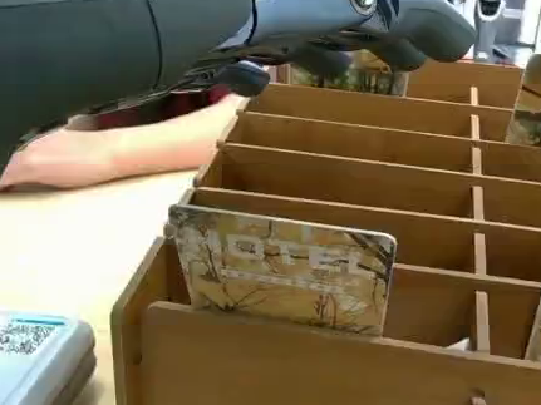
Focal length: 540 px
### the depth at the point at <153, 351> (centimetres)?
Roughly 15 centimetres from the viewpoint.

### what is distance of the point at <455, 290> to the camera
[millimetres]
I'd estimate 144 millimetres.

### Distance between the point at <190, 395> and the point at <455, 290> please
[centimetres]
Roughly 8 centimetres.

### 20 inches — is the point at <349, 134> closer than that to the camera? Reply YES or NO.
YES.

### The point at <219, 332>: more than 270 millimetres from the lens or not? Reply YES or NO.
NO.

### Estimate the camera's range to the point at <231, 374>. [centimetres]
14 centimetres from the camera.

